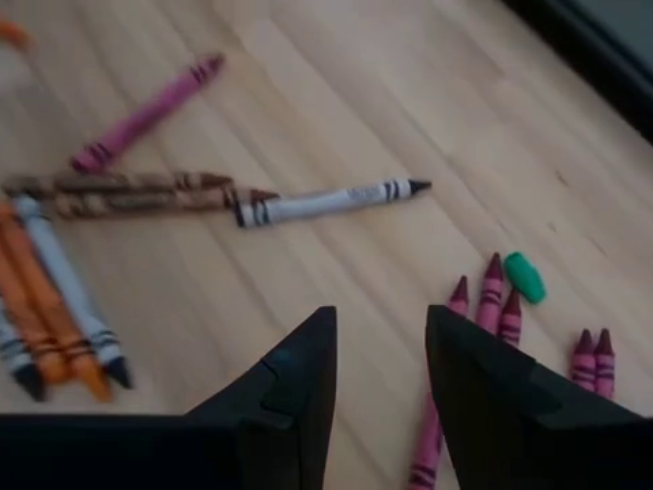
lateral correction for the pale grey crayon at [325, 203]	Left.
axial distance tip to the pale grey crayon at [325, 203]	9.9 cm.
